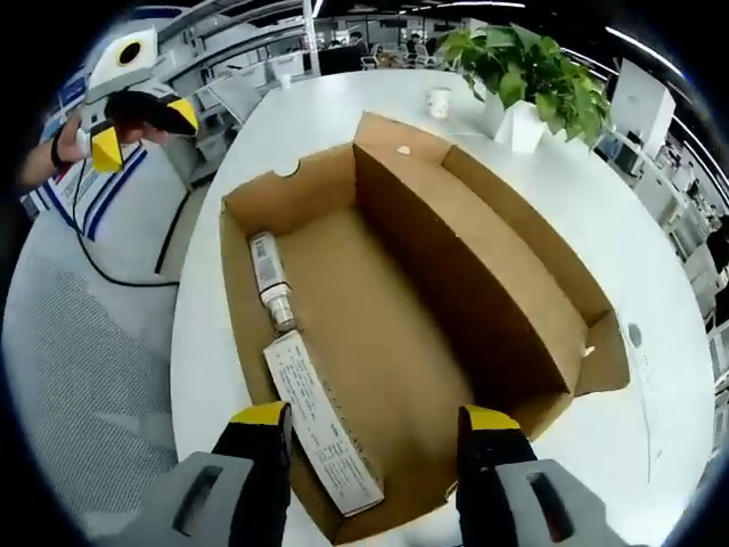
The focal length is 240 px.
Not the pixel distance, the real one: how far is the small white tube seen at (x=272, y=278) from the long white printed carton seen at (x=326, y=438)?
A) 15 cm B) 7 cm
A
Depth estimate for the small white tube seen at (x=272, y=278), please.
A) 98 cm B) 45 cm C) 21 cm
C
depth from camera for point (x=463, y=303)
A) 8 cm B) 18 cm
B
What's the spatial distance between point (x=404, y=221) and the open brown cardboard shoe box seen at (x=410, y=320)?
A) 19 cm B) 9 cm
B
